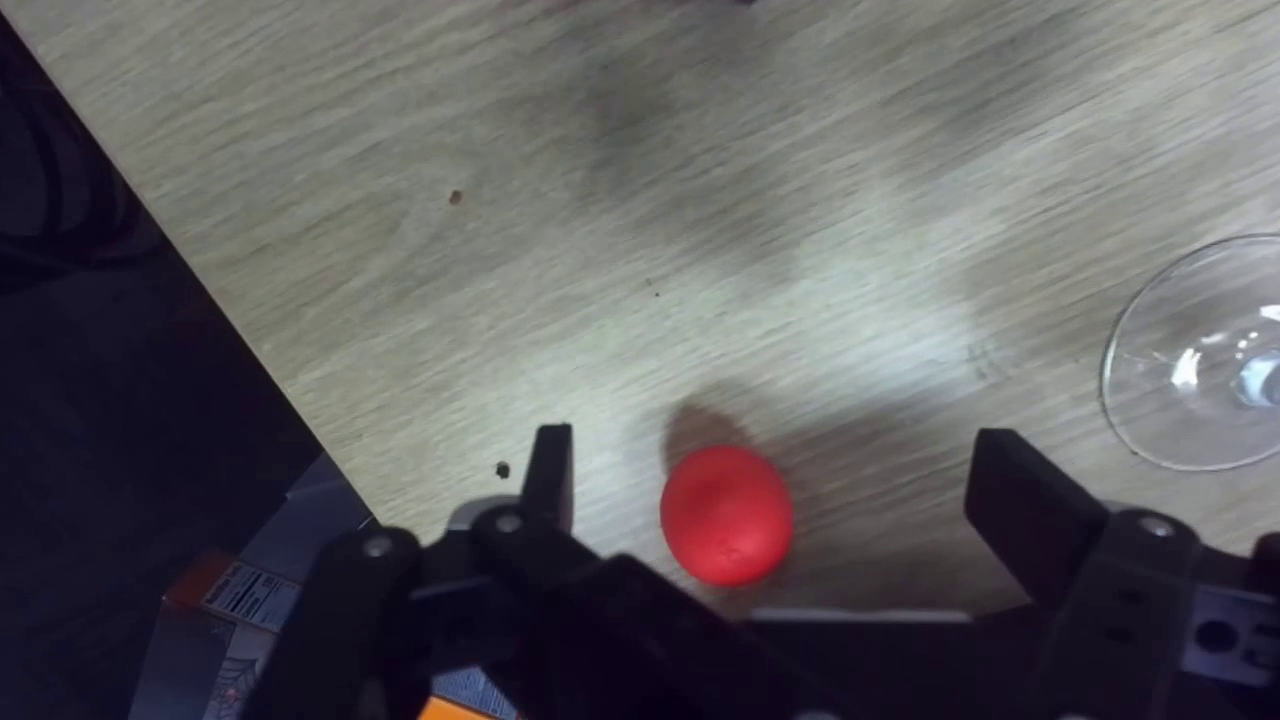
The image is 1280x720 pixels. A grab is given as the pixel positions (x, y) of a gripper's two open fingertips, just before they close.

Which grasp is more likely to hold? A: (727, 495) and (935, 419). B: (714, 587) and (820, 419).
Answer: B

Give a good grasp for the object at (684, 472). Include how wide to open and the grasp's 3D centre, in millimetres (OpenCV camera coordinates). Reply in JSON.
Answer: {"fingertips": [[627, 504], [816, 473]], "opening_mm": 60, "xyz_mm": [26, 39, 231]}

